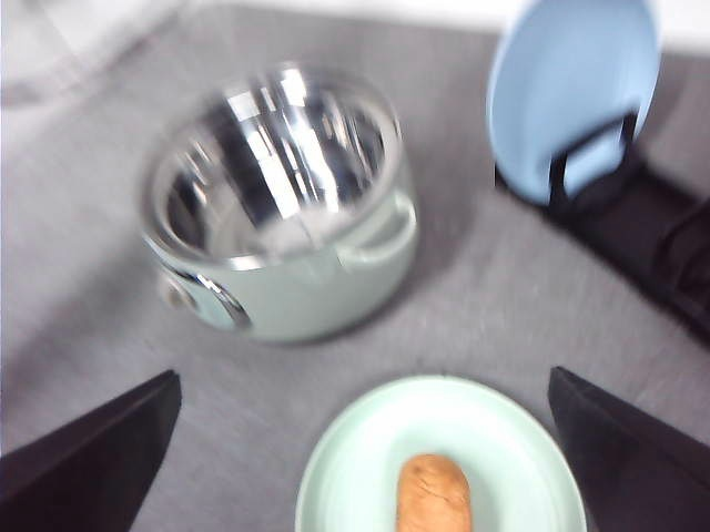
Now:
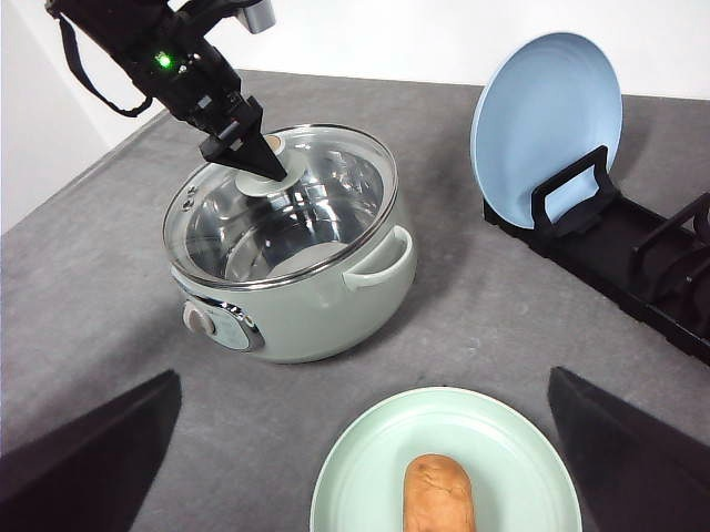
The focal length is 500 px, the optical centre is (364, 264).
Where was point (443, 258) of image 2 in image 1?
[447, 229]
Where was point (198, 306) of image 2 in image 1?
[176, 282]
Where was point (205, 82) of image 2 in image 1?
moved
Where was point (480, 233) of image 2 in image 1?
[490, 200]
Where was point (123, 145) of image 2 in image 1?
[101, 85]
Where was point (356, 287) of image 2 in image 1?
[354, 270]
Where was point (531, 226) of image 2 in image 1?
[547, 198]
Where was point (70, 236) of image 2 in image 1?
[44, 188]
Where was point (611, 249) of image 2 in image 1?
[633, 227]
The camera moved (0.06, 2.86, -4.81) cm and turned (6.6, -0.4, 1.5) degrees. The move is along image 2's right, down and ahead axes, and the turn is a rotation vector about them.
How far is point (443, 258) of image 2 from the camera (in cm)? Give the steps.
Match in image 1: (447, 229)
Lens distortion: small
With the camera's turn undone = (447, 229) rotated by (-6.6, 0.4, -1.5) degrees = (450, 284)
Disparity in y = 284 - 258 = 26 px
Pixels from centre = 284 - 264 = 20 px
Depth = (focal length * move down - pixels from centre * move ahead) / disparity = (500 * 2.86 - 20 * (-4.81)) / 26 = (1430 - (-96.2)) / 26 = 1526.2 / 26 = 58.7 cm
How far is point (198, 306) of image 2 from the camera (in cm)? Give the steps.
Match in image 1: (176, 282)
Lens distortion: small
With the camera's turn undone = (176, 282) rotated by (-6.6, 0.4, -1.5) degrees = (179, 345)
Disparity in y = 345 - 306 = 39 px
Pixels from centre = 345 - 264 = 81 px
Depth = (focal length * move down - pixels from centre * move ahead) / disparity = (500 * 2.86 - 81 * (-4.81)) / 39 = (1430 - (-389.61)) / 39 = 1819.61 / 39 = 46.7 cm
